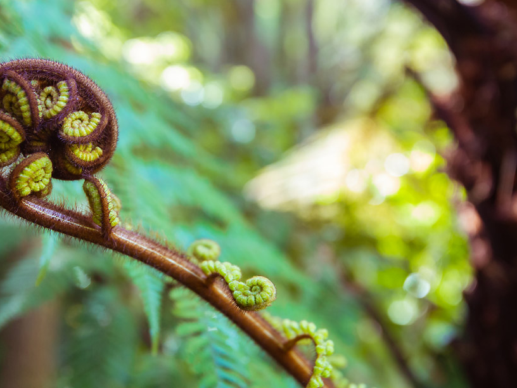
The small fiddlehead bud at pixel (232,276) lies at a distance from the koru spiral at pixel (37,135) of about eight centimetres.
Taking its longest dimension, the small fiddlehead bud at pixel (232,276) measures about three centimetres.
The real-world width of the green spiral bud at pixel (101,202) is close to one centimetre.
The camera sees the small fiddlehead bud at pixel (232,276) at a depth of nineteen centimetres.
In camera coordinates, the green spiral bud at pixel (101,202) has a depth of eighteen centimetres.
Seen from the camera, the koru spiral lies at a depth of eighteen centimetres.
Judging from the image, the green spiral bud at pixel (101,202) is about two centimetres long.
